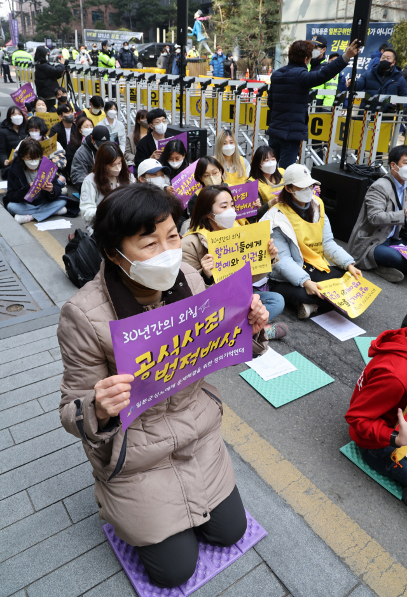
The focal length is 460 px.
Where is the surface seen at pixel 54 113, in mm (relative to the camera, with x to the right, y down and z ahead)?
(-2975, -3692, 9164)

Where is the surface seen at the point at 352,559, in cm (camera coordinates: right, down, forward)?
(69, 120, 212)

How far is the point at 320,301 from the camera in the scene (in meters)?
4.24

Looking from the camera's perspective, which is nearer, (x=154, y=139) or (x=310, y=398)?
(x=310, y=398)

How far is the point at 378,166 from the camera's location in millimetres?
5797

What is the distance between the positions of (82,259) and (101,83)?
10.1 meters

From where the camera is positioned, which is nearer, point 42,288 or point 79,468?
point 79,468

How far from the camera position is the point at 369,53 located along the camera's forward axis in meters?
18.9

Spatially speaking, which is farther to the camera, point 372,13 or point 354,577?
point 372,13

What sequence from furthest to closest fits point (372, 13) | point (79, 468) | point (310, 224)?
point (372, 13) > point (310, 224) > point (79, 468)

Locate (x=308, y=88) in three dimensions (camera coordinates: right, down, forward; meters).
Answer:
(1.38, -2.76, 6.04)

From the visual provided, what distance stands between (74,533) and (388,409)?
1642 mm

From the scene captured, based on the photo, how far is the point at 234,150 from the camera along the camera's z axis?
19.5ft

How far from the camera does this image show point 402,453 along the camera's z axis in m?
2.40

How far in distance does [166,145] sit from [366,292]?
2.96m

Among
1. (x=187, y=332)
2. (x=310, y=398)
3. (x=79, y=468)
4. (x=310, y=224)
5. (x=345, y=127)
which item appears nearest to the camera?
(x=187, y=332)

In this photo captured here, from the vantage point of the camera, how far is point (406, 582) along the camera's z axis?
6.70 feet

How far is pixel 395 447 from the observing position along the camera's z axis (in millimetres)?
2445

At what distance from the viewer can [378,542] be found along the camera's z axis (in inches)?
87.7

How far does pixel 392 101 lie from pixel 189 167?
3.64 m

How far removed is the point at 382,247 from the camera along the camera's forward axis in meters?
5.11

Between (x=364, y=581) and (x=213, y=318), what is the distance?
136 centimetres

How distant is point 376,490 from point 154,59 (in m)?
34.6
